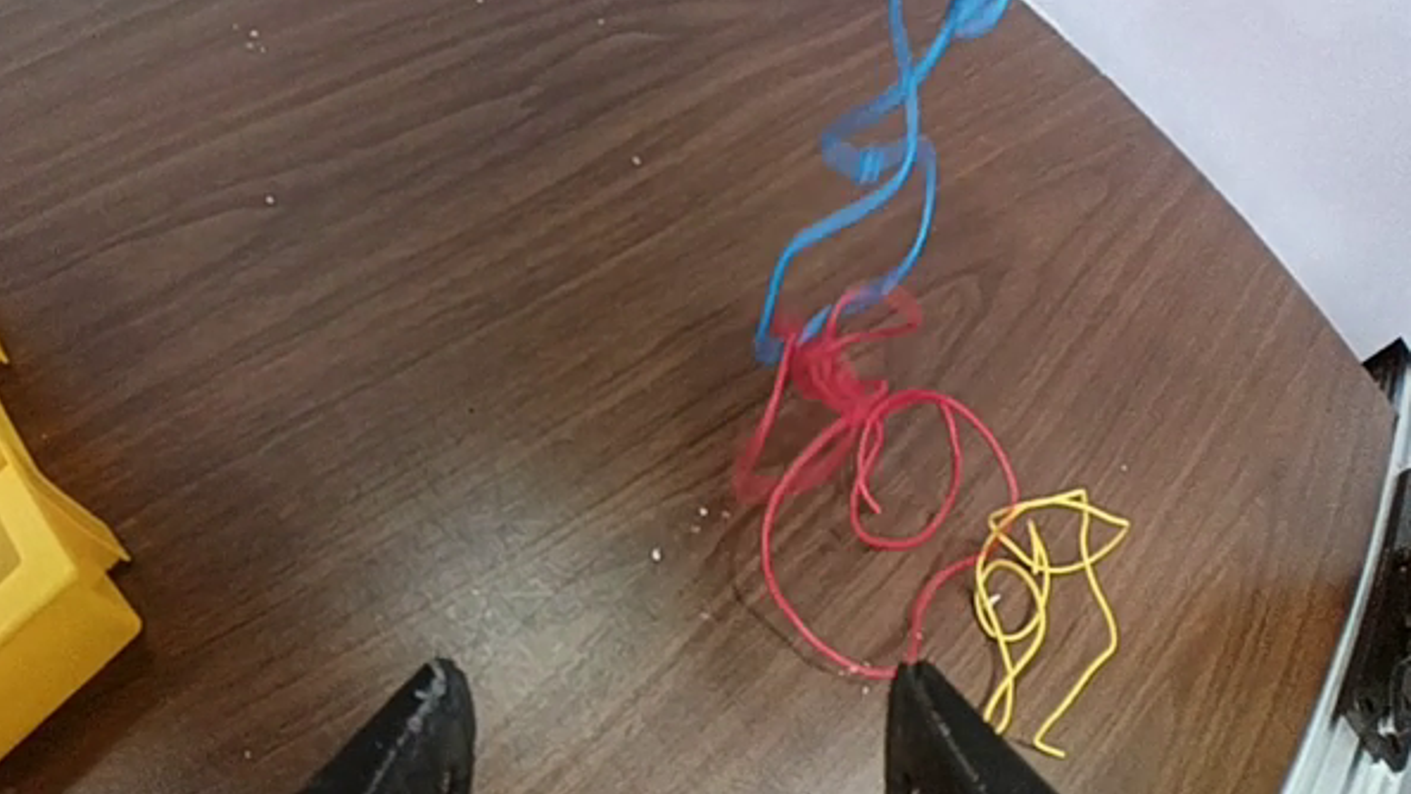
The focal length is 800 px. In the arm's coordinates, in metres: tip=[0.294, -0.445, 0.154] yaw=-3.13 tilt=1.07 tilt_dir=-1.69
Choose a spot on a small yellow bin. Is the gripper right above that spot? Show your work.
Small yellow bin: pixel (10, 612)
Where the gripper would land: (561, 752)
Offset right in the image ≈ -0.129 m
Offset up in the image ≈ 0.002 m
Image right, in the arm's axes = (cos(yaw), sin(yaw)) = (cos(-3.13), sin(-3.13)) = (-1.000, -0.012)
Image up, in the arm's axes = (-sin(yaw), cos(yaw)) = (0.012, -1.000)
Move = offset right × image right + offset up × image up = -0.129 × (-1.000, -0.012) + 0.002 × (0.012, -1.000) = (0.129, 0.000) m
Goal = tip + move = (0.294, -0.445) + (0.129, 0.000) = (0.423, -0.445) m
Distance to move = √(0.129² + 0.000²) = 0.129 m
Lined up (within 0.02 m)? 0.129 ≥ 0.02, so no
